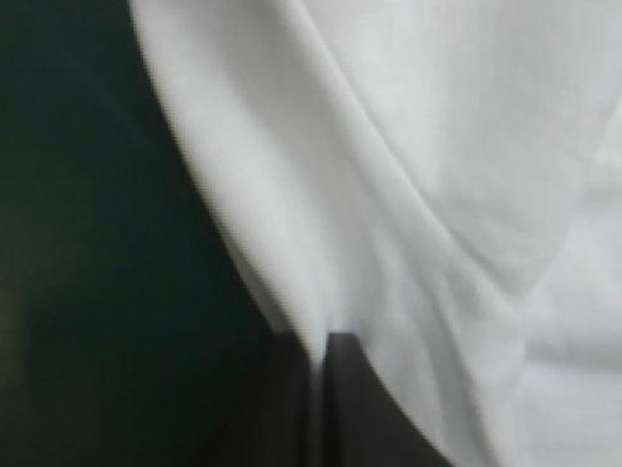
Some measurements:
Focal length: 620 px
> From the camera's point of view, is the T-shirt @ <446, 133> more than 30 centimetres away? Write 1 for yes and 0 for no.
0
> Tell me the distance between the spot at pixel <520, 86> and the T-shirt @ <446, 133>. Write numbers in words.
two centimetres
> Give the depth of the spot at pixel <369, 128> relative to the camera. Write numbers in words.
twelve centimetres
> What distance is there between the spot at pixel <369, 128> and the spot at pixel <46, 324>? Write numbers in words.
seven centimetres
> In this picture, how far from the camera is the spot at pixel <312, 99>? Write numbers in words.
twelve centimetres
